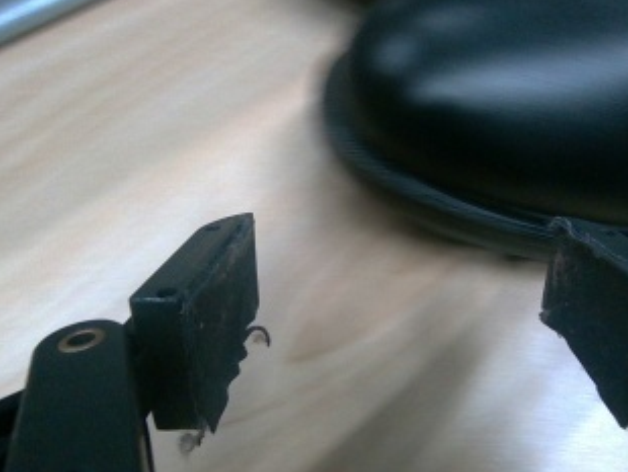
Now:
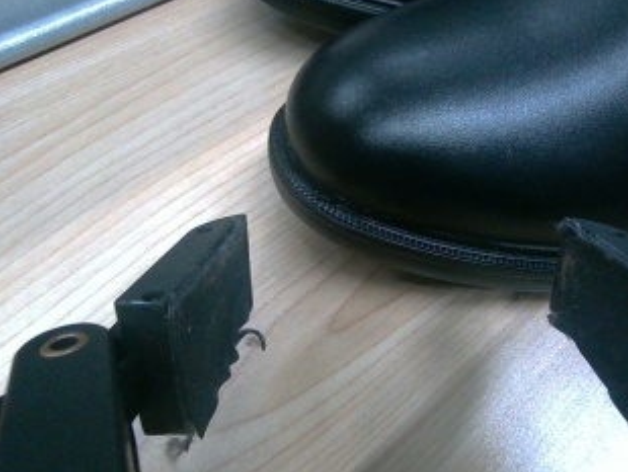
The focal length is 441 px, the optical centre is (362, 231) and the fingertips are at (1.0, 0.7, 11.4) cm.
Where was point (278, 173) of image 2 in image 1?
[328, 125]
